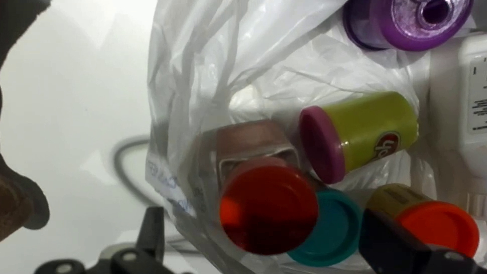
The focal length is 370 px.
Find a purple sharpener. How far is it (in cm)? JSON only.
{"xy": [418, 14], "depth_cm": 17.8}
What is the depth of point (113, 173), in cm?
27.8
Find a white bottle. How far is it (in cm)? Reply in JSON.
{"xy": [486, 113], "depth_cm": 21.2}
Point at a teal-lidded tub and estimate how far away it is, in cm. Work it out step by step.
Position in the image: (325, 233)
Opposite edges: (314, 266), (348, 196)
Span in pixels = sqrt((348 - 314)^2 + (266 - 196)^2) = 78 px
Actual span ≈ 4.8 cm
Distance from the camera = focal length * actual span / span in pixels = 370 * 4.8 / 78 = 22.8 cm
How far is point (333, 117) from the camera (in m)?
0.216
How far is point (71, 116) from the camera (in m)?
0.266
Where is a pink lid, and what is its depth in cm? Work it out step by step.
Position in the image: (322, 145)
Opposite edges: (307, 108), (337, 182)
Span in pixels = sqrt((337 - 307)^2 + (182 - 108)^2) = 80 px
Actual span ≈ 4.9 cm
Distance from the camera = focal length * actual span / span in pixels = 370 * 4.9 / 80 = 22.7 cm
